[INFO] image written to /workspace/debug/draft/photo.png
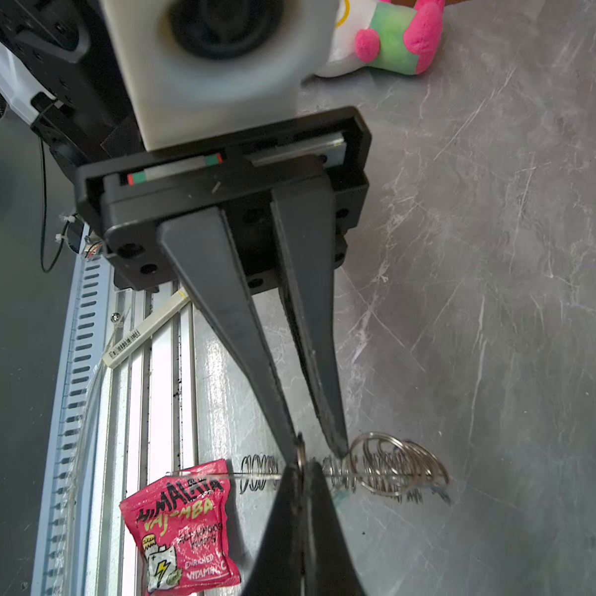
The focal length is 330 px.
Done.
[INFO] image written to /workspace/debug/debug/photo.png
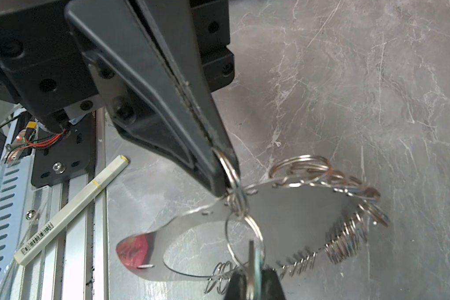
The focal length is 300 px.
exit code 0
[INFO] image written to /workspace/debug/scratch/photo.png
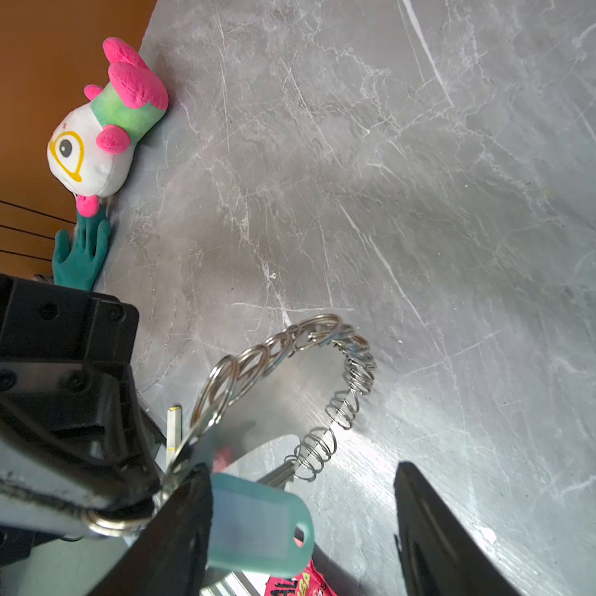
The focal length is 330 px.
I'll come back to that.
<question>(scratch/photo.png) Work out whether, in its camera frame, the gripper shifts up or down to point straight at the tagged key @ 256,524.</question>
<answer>Down</answer>
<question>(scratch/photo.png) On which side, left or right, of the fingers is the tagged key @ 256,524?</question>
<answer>Left</answer>
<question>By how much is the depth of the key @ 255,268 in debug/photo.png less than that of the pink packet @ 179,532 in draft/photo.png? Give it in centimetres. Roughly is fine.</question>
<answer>17cm</answer>
